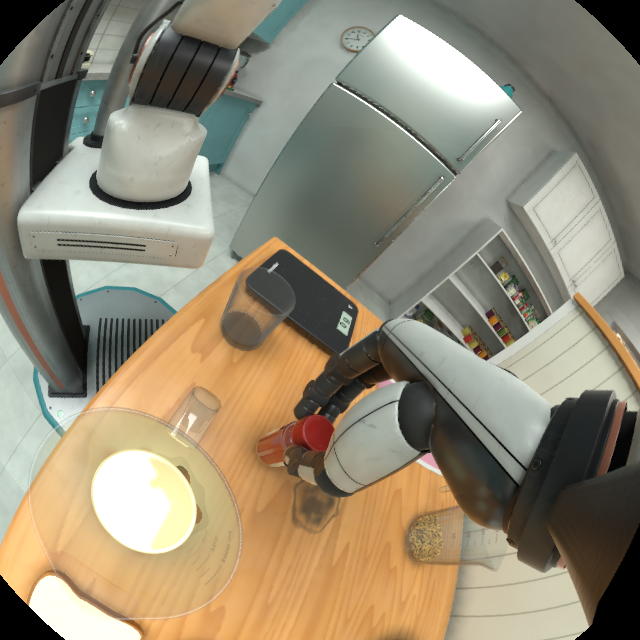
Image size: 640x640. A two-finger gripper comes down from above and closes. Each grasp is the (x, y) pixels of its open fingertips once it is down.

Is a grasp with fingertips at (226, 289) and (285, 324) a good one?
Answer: Yes

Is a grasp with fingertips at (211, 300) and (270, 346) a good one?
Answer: No

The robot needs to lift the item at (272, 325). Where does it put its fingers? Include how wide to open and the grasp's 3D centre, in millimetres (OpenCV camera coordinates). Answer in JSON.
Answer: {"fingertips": [[229, 285], [286, 323]], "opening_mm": 90, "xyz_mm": [-81, -20, 315]}

